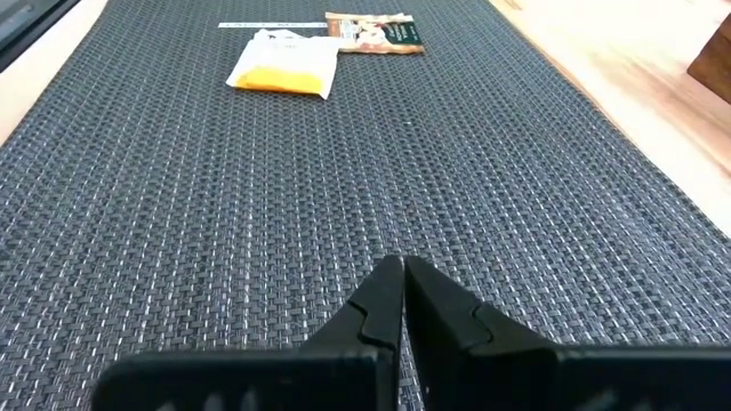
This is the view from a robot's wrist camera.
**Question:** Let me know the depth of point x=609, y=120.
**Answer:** 25.3 cm

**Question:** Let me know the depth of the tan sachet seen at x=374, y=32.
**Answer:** 31.3 cm

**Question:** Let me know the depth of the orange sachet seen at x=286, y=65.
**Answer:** 25.7 cm

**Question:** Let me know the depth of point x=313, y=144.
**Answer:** 21.5 cm

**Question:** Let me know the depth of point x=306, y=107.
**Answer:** 23.9 cm

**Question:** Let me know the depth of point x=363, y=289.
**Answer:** 8.0 cm

